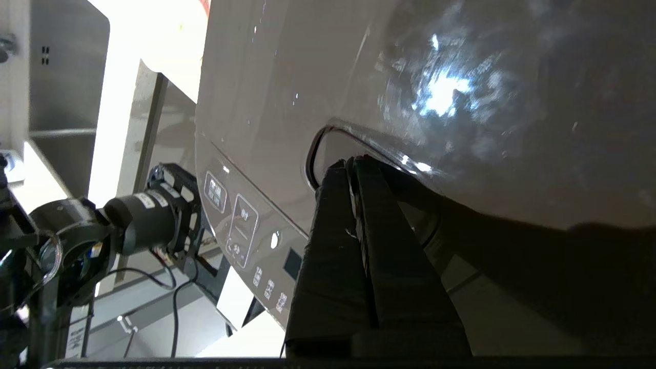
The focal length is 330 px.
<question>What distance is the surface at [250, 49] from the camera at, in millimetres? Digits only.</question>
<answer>180</answer>
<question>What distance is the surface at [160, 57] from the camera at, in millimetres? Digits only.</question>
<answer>489</answer>
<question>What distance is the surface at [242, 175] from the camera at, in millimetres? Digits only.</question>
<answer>198</answer>
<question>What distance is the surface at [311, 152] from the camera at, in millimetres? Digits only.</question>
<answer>161</answer>
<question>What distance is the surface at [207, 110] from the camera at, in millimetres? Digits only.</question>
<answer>211</answer>
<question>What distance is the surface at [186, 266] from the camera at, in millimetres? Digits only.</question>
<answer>519</answer>
